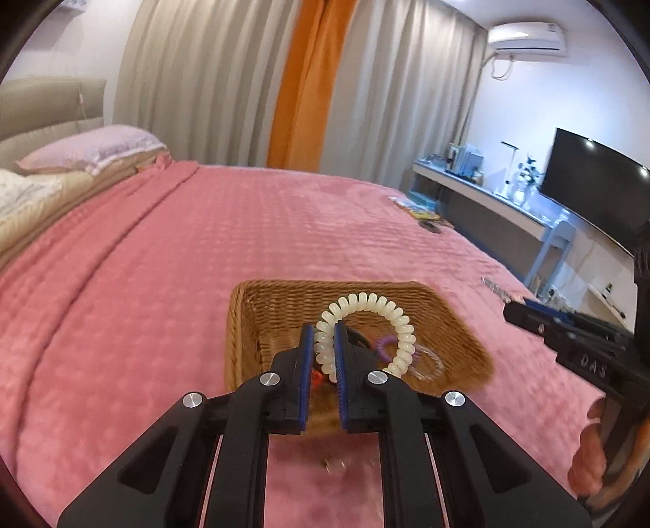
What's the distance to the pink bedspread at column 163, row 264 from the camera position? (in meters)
About 0.377 m.
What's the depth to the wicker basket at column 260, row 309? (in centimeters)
Roughly 29.7 cm.
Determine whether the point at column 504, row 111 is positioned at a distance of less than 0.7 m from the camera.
No
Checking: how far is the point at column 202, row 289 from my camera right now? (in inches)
Roughly 13.6 in.
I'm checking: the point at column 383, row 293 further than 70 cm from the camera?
No
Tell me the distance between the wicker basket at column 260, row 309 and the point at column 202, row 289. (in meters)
Around 0.120 m.
